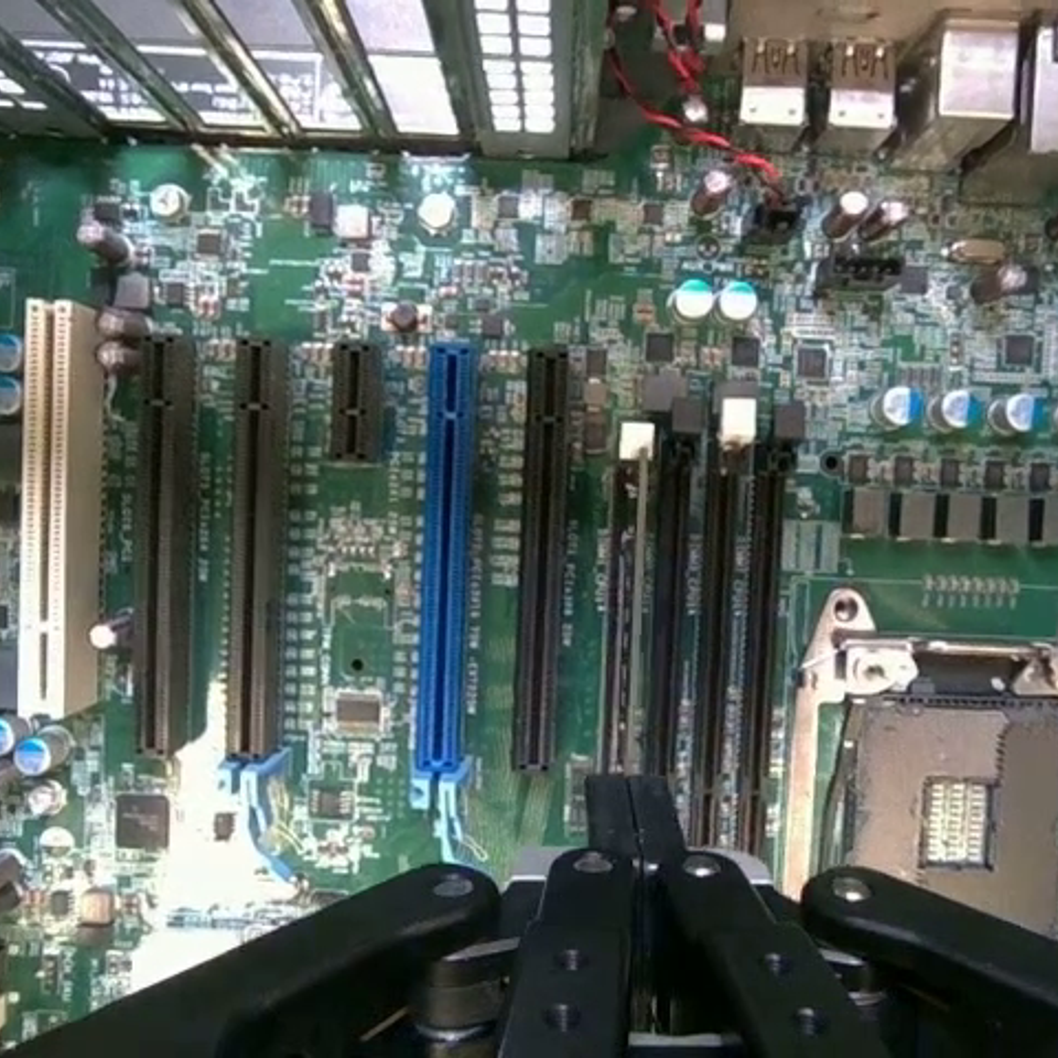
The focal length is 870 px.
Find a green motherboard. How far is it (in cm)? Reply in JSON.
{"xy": [530, 258], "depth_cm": 18.9}
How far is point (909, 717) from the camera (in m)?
0.191
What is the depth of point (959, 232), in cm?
18.9
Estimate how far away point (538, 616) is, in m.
0.188
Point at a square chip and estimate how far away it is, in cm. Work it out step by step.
Location: (144, 814)
Endpoints: (142, 794), (142, 849)
Apparent size = 849 - 794 = 55 px
Real size ≈ 1.2 cm
Depth = focal length × real size / apparent size = 870 × 1.2 / 55 = 19.0 cm
